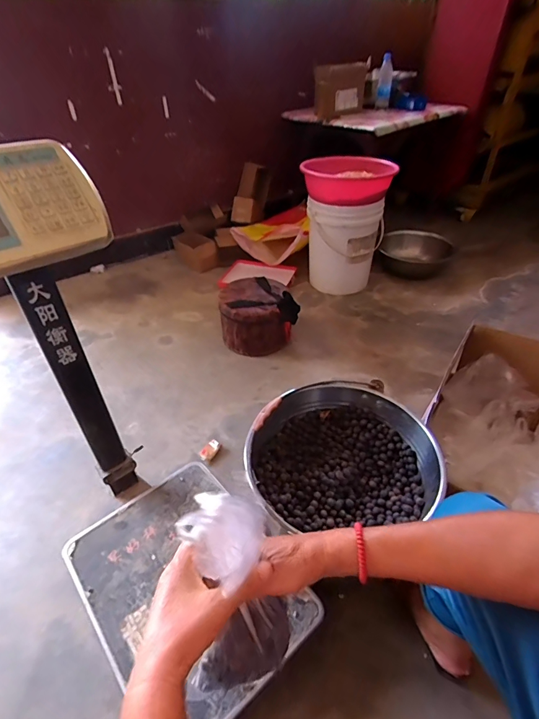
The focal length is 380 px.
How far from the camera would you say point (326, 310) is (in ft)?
5.098

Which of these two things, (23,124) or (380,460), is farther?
(23,124)

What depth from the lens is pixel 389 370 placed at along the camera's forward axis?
1261mm

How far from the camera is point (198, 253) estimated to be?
69.28 inches

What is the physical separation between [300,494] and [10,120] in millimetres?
1630

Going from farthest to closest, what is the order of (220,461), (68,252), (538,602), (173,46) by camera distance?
(173,46)
(220,461)
(68,252)
(538,602)

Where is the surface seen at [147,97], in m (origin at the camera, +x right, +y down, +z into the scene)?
(-0.509, -1.094, 1.600)

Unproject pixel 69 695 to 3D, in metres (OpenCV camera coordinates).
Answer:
(-0.337, 0.567, 0.646)

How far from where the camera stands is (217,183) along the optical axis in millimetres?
1942

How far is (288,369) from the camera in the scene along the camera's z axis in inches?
50.08

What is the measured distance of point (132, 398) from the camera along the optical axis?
3.836ft

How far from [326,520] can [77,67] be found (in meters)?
1.784

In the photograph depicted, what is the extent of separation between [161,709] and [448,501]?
335 millimetres

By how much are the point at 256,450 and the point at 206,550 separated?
0.435 metres

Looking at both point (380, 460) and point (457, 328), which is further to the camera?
point (457, 328)

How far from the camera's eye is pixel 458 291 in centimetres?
165.8

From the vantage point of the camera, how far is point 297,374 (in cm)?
125.7

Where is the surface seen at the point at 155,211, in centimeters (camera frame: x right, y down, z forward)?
(-55.8, -72.1, 187.0)

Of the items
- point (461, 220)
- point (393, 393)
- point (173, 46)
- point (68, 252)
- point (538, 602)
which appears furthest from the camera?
point (461, 220)

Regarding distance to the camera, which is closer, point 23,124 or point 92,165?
point 23,124

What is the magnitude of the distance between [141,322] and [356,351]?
0.831 meters

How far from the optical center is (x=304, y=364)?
1.278 metres

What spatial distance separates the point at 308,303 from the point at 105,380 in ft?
2.913
